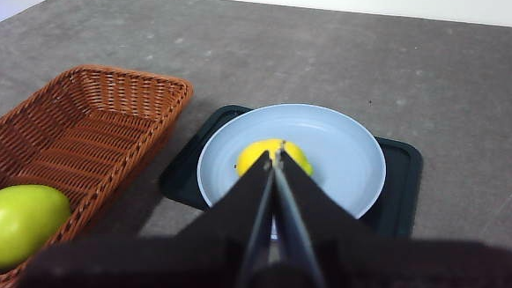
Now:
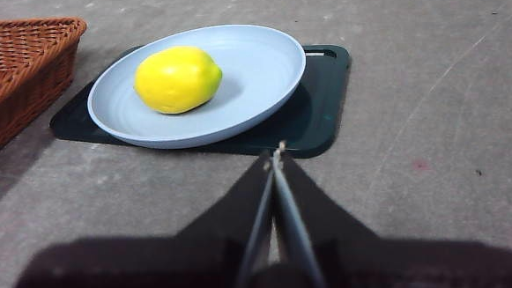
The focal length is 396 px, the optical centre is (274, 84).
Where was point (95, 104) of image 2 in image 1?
[202, 174]
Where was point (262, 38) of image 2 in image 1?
[343, 126]
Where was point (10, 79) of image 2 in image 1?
[137, 147]
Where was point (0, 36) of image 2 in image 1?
[114, 82]
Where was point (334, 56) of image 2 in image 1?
[407, 157]
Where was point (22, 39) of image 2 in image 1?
[133, 88]
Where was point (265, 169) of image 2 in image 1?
on the gripper
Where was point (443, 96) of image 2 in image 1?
[506, 225]
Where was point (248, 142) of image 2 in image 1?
hidden
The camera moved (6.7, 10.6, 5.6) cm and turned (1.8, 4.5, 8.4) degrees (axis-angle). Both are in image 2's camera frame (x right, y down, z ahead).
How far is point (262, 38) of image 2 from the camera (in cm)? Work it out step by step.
Match in image 1: (343, 126)
Lens distortion: small
Without the rotation = (343, 126) rotated by (-1.8, -4.5, -8.4) degrees = (318, 130)
Shift in y = 130 - 38 = 92 px
Pixels from centre = 130 - 84 = 46 px
Depth = (focal length * move down - pixels from centre * move ahead) / shift = (396 * 10.6 - 46 * 5.6) / 92 = (4197.6 - 257.6) / 92 = 3940 / 92 = 42.8 cm
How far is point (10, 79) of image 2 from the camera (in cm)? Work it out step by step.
Match in image 1: (137, 147)
Lens distortion: small
Without the rotation = (137, 147) rotated by (-1.8, -4.5, -8.4) degrees = (112, 184)
Shift in y = 184 - 79 = 105 px
Pixels from centre = 184 - 84 = 100 px
Depth = (focal length * move down - pixels from centre * move ahead) / shift = (396 * 10.6 - 100 * 5.6) / 105 = (4197.6 - 560) / 105 = 3637.6 / 105 = 34.6 cm
